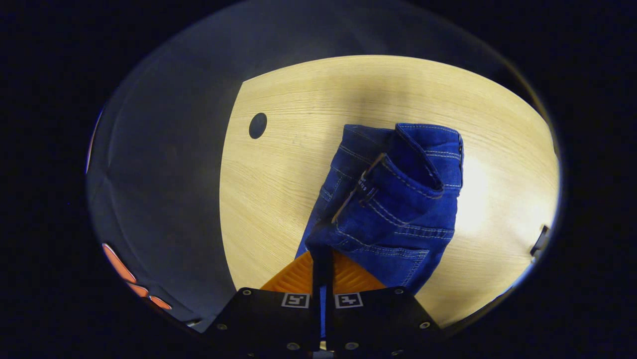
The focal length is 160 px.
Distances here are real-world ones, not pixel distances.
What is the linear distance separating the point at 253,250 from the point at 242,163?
227 mm

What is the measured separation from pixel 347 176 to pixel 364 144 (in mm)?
45

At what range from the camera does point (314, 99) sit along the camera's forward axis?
0.694 feet

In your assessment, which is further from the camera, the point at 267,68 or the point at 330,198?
the point at 267,68

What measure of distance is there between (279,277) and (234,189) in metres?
0.319

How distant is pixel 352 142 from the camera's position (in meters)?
0.179

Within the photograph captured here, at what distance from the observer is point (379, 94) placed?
0.160 metres

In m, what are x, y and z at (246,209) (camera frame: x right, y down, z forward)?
(-0.160, 0.062, 0.319)

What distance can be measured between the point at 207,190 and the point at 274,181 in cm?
23.0

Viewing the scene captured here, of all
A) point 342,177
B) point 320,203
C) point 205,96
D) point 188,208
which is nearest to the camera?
point 342,177

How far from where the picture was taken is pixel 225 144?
36.1 centimetres

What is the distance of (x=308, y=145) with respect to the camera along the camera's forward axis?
0.221m

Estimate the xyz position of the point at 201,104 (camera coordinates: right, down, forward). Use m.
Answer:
(-0.268, -0.203, 0.243)

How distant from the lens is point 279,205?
10.23 inches

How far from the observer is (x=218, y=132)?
32.9 centimetres

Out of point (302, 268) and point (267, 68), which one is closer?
point (302, 268)

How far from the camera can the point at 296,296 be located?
0.198 ft

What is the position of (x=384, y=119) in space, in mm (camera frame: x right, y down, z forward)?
(77, -86, 162)

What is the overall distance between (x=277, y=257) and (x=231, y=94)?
46.1cm

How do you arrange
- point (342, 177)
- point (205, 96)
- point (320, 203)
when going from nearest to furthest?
1. point (342, 177)
2. point (320, 203)
3. point (205, 96)

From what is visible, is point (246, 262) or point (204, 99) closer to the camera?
point (204, 99)

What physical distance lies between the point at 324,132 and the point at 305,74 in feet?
0.479

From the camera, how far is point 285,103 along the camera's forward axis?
243 millimetres
